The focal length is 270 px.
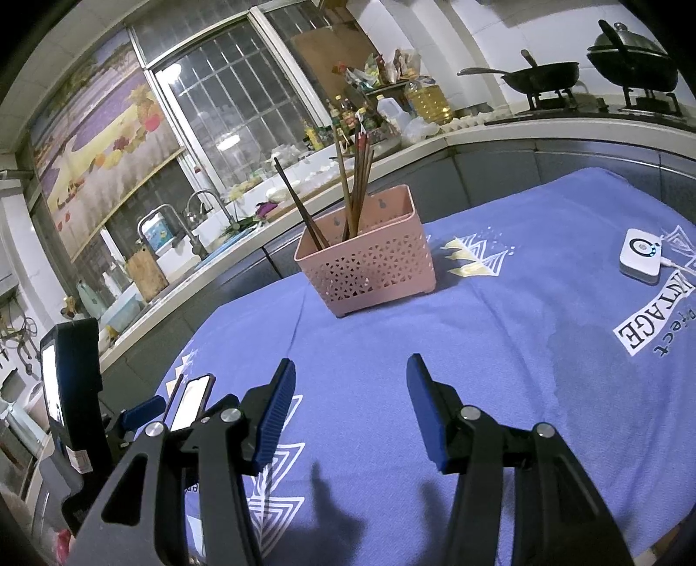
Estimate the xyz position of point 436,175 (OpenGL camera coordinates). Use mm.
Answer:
(309, 440, -864)

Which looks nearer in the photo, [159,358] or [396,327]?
[396,327]

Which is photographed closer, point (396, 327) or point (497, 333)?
point (497, 333)

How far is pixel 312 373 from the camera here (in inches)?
12.54

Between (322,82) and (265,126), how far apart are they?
0.42 metres

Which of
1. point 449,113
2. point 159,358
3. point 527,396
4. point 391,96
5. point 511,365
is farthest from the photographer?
point 391,96

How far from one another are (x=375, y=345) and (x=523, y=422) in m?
0.19

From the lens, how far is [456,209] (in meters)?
0.94

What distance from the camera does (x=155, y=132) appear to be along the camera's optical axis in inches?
37.25

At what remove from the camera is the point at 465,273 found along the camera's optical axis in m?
0.33

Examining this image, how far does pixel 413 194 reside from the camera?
86.7 centimetres

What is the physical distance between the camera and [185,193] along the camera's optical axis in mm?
1159

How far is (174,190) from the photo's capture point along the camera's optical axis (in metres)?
1.13

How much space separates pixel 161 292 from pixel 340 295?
1.27m

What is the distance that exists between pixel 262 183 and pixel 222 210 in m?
0.24

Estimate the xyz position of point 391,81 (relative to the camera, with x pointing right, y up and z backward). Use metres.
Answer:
(0.202, 1.061, -0.987)

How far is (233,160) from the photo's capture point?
4.149ft
